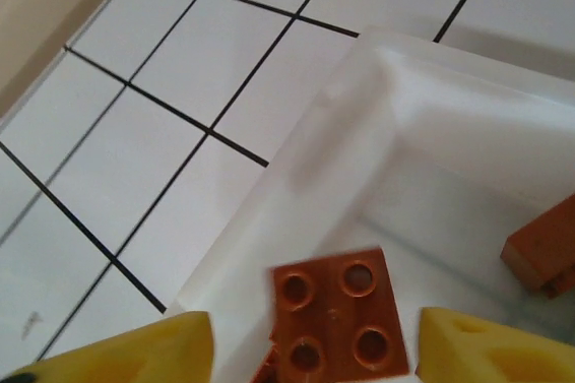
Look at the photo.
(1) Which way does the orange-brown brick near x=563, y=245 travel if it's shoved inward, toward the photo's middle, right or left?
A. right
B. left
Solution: B. left
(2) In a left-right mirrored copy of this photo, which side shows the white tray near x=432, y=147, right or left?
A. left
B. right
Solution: A. left
